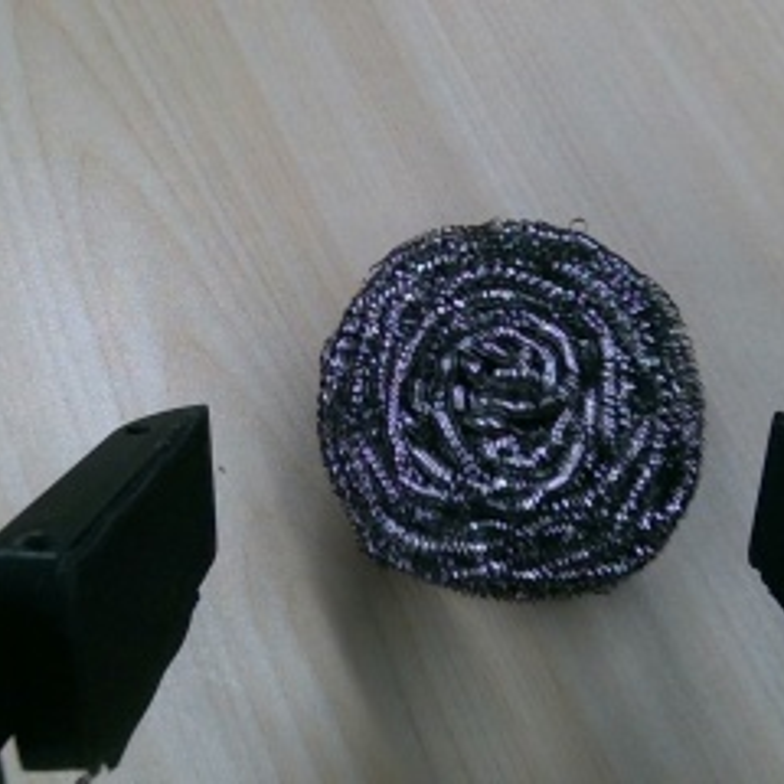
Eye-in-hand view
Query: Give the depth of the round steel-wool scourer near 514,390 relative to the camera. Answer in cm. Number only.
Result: 9.8
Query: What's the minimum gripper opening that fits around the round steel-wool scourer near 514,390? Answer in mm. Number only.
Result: 54
